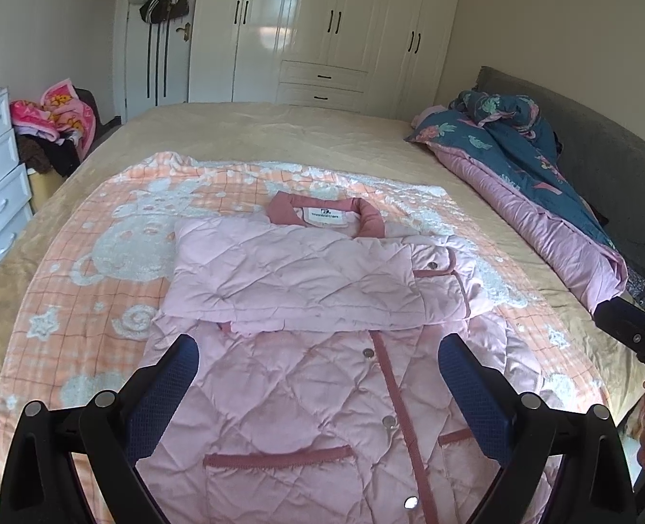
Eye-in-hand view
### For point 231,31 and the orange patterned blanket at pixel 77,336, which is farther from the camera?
point 231,31

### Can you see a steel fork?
no

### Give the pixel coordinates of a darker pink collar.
370,219

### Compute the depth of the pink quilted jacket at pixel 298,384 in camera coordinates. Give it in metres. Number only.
0.305

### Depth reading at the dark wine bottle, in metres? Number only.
not in the image

